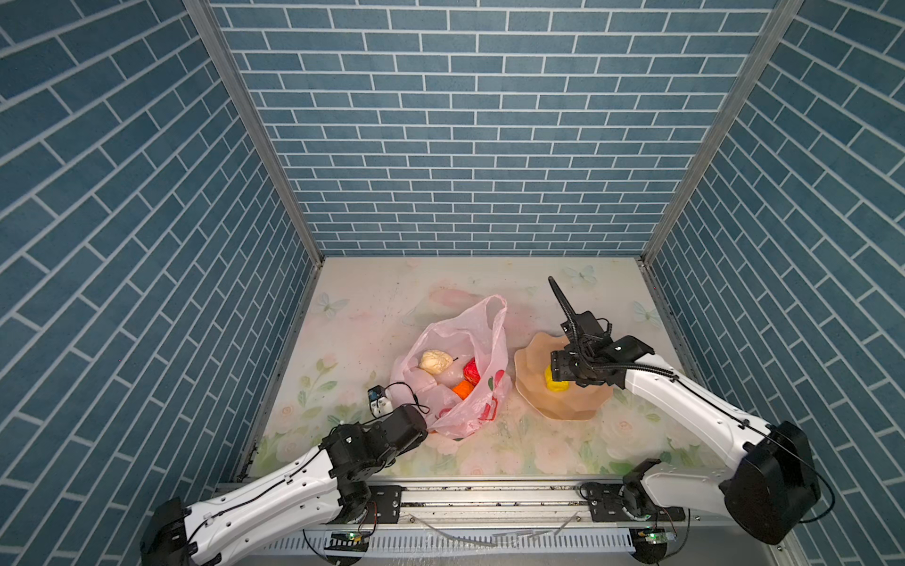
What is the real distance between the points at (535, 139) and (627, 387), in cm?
67.9
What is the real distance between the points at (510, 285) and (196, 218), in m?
0.842
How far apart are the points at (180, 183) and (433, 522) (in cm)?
85.7
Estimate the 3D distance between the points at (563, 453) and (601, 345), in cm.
33.8
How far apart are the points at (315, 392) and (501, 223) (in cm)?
74.8
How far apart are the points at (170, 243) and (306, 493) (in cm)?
52.2
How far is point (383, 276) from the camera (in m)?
1.193
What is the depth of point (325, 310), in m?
1.089
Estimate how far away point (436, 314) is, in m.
1.081
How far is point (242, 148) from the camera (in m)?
0.874
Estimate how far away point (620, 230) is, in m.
1.184
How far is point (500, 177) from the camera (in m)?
1.029
